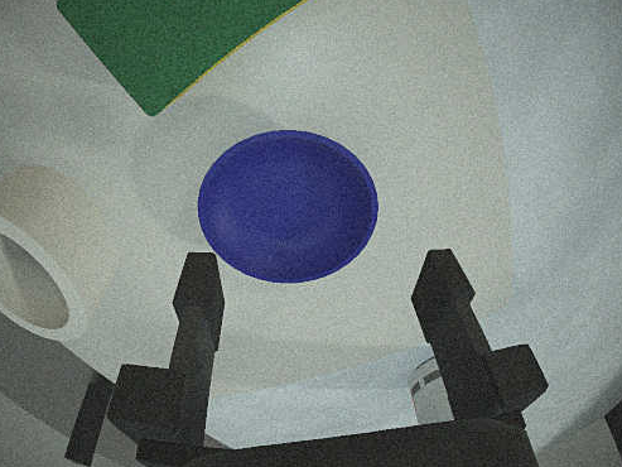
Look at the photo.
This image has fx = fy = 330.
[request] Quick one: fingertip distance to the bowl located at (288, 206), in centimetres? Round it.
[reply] 6cm
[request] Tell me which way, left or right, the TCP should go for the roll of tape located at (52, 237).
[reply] Left
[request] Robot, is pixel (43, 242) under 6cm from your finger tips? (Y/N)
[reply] N
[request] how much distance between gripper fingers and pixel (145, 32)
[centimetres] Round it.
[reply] 10cm
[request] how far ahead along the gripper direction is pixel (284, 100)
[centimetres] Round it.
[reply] 6cm
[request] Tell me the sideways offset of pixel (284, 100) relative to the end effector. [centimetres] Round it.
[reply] 1cm to the left
